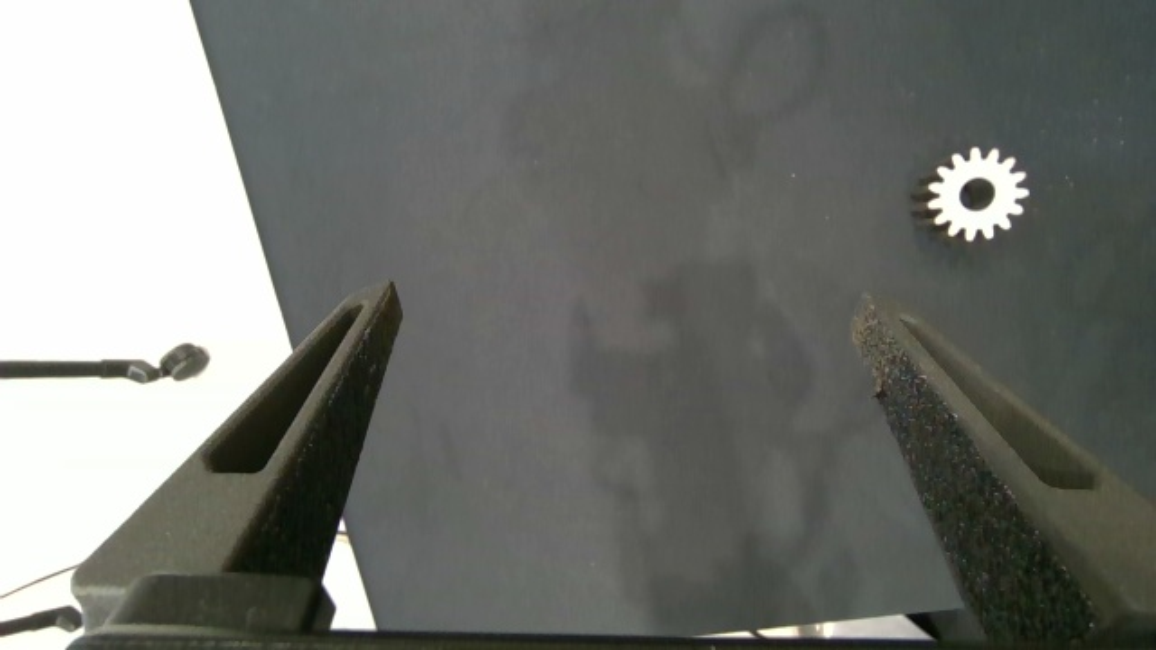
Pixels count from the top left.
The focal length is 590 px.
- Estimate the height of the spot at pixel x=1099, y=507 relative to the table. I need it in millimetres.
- Its height is 250 mm.
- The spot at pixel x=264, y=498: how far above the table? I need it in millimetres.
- Its height is 273 mm.
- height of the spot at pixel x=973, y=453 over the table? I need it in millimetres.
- It's 241 mm up.
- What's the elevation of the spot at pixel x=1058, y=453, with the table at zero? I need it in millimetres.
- It's 239 mm up.
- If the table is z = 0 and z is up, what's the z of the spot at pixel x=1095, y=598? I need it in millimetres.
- Its height is 262 mm.
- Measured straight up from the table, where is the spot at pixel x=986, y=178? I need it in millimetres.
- Its height is 26 mm.
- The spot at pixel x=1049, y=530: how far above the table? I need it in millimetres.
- It's 255 mm up.
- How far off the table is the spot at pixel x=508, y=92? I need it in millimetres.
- Its height is 0 mm.
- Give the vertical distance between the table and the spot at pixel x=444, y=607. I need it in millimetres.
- Its height is 0 mm.
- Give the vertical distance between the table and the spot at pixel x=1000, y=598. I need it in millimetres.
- Its height is 249 mm.
